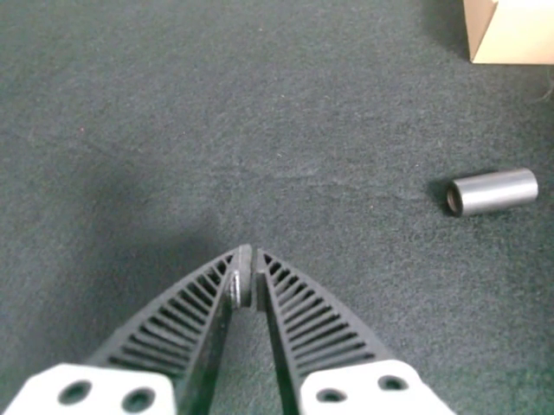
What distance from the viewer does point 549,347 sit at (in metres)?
0.157

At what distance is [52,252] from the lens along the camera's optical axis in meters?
0.206

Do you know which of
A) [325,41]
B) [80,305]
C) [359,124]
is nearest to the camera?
[80,305]

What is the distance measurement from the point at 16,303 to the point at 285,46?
21.3cm

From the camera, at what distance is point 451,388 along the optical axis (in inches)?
6.11

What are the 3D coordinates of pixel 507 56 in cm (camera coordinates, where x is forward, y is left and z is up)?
(22.2, -13.1, 8.6)

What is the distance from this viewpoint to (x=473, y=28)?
23.0 cm

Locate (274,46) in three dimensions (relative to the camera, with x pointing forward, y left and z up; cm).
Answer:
(25.6, 0.2, 10.6)

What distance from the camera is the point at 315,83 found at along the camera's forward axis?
0.779 feet

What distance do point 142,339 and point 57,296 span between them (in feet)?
0.440

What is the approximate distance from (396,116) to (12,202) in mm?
223

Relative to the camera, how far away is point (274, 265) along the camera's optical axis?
121mm

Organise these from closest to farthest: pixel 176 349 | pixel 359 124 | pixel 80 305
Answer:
1. pixel 176 349
2. pixel 80 305
3. pixel 359 124

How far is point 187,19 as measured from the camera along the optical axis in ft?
0.914

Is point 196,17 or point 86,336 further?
point 196,17

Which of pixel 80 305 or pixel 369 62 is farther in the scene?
pixel 369 62

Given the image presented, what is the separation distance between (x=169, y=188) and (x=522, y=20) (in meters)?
0.206

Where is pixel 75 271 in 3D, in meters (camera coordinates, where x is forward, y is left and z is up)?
(0.199, 0.102, -0.032)

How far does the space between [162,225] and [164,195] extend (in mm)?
18

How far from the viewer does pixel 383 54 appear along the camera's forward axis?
241 millimetres

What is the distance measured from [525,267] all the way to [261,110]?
0.158 metres

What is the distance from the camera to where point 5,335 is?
0.616 ft

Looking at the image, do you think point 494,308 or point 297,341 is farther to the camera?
point 494,308
